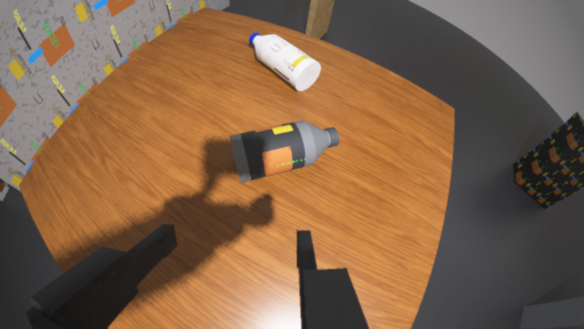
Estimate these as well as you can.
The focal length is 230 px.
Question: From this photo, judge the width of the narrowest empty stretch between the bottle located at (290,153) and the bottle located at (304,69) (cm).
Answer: 9.7

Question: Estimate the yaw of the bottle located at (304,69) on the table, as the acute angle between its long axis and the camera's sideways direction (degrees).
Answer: 48

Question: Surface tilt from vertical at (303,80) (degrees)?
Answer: 0

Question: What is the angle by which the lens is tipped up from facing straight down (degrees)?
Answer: 28

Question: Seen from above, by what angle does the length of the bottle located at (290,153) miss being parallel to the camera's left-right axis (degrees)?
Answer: 18

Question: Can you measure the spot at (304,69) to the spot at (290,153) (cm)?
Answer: 17.6

